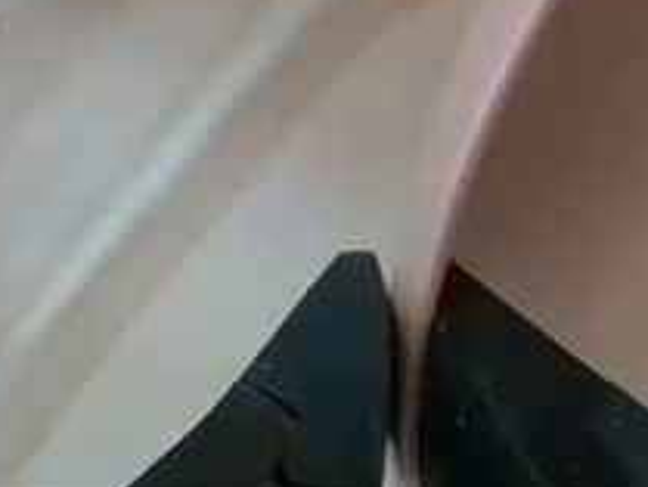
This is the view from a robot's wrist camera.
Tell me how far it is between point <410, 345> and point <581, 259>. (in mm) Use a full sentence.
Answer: The actual distance between point <410, 345> and point <581, 259> is close to 33 mm.
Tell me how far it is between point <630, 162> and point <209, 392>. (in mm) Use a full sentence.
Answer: The actual distance between point <630, 162> and point <209, 392> is close to 127 mm.
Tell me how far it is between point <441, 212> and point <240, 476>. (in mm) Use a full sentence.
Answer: The actual distance between point <441, 212> and point <240, 476> is close to 37 mm.
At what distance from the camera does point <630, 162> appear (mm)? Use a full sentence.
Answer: By my estimate, point <630, 162> is 112 mm from the camera.
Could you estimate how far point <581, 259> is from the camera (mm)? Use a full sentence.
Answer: The scene depth at point <581, 259> is 116 mm.
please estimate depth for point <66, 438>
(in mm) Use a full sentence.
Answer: Point <66, 438> sits 214 mm from the camera.
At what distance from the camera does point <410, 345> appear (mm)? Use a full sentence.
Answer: Measured from the camera, point <410, 345> is 91 mm away.
